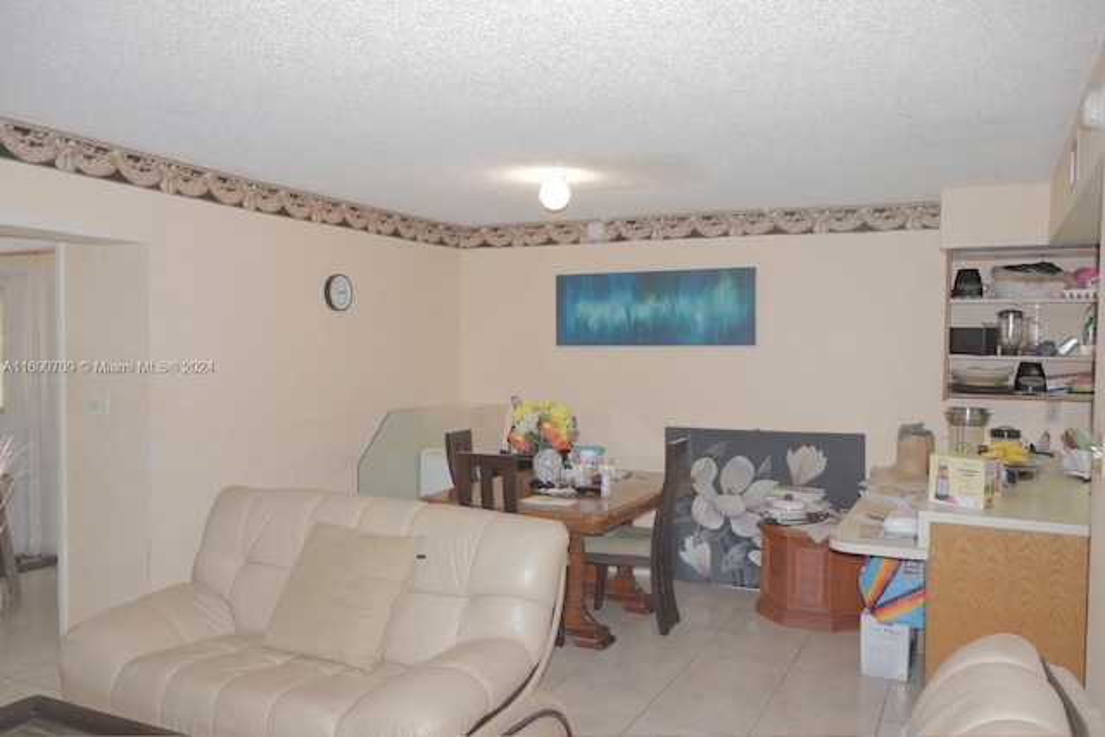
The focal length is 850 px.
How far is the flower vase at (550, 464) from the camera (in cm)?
459.8
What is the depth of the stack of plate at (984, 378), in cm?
477.3
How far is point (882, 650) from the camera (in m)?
3.82
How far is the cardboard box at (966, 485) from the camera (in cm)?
328.9
